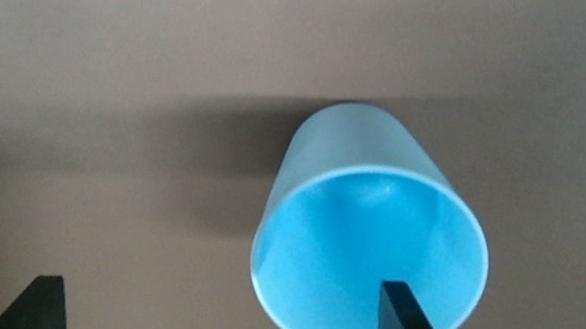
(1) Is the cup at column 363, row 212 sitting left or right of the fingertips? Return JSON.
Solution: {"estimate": "right"}
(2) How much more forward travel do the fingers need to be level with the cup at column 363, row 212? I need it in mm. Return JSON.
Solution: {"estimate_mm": 93}
